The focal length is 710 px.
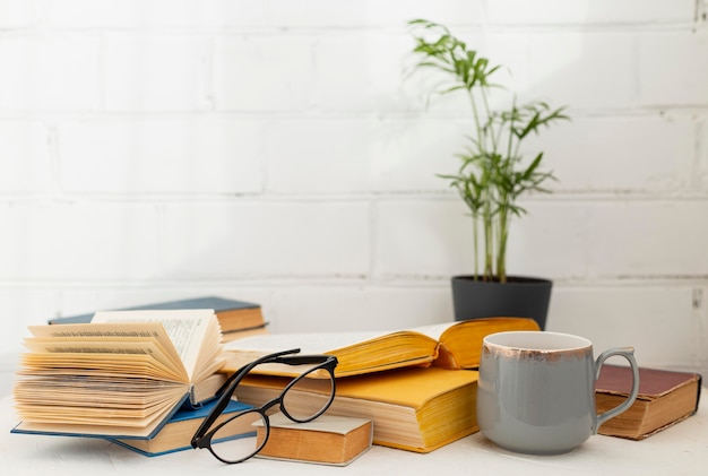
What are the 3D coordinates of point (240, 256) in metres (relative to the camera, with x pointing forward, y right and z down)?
(1.21, -0.19, 0.03)

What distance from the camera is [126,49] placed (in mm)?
1201

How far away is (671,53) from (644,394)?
2.15 feet

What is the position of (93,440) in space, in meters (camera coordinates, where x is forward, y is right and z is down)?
(0.78, -0.28, 0.22)

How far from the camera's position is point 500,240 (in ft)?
3.62

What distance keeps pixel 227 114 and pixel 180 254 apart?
0.25 meters

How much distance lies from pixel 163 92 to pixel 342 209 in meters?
0.36

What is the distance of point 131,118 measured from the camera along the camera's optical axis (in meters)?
1.21

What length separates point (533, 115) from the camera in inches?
46.4

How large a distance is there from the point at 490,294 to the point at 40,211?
2.50 feet

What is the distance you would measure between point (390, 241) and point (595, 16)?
50 centimetres

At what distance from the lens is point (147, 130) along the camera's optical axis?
1.21 m

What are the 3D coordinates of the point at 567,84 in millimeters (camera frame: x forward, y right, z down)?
(1190, 355, -256)

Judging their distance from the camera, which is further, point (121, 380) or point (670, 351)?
point (670, 351)

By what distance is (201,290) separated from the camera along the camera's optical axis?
1.22 metres

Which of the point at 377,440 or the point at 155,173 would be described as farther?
the point at 155,173

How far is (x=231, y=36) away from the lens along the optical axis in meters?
1.19

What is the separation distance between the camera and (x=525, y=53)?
1.19 metres

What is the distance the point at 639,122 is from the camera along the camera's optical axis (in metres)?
1.19

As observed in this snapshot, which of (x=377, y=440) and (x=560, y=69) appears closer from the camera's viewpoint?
(x=377, y=440)

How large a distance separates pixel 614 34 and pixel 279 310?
725 mm
